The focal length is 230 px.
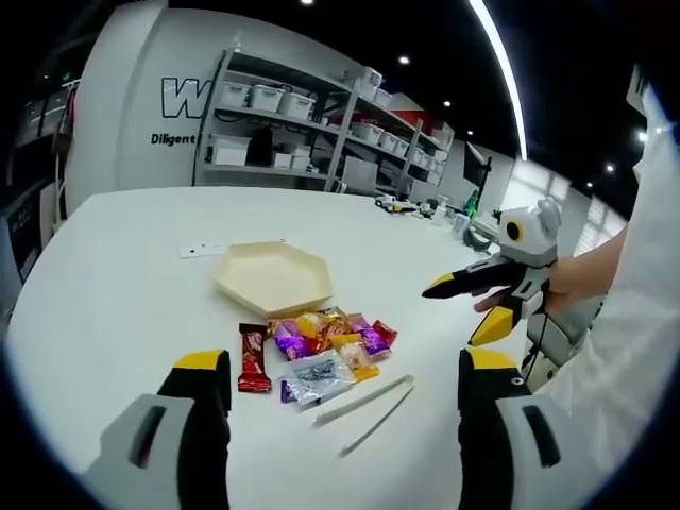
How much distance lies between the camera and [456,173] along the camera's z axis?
423.9 centimetres

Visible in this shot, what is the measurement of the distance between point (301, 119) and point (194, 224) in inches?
75.16

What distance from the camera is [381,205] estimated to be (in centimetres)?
131.3

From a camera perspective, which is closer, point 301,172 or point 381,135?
point 301,172

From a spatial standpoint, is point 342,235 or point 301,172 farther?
point 301,172

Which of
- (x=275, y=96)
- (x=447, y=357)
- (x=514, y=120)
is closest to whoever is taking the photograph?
(x=447, y=357)

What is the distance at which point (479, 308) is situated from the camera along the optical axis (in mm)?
252

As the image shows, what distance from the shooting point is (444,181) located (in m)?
4.41

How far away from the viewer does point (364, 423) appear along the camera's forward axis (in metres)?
0.20

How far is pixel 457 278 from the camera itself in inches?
9.57

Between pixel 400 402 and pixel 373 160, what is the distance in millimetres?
3545

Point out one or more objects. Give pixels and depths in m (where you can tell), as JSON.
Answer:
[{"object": "white table", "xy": [95, 309]}, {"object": "hexagonal tray", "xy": [275, 277], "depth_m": 0.393}]

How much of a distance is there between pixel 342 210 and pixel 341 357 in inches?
31.34

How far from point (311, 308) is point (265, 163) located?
95.26 inches

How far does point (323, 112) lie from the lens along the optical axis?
2524 mm

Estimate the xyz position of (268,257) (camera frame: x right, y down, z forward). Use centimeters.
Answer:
(-15.6, 0.7, 44.5)

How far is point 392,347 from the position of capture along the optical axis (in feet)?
1.04

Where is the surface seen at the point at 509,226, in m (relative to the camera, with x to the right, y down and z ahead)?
(0.198, -0.033, 0.214)
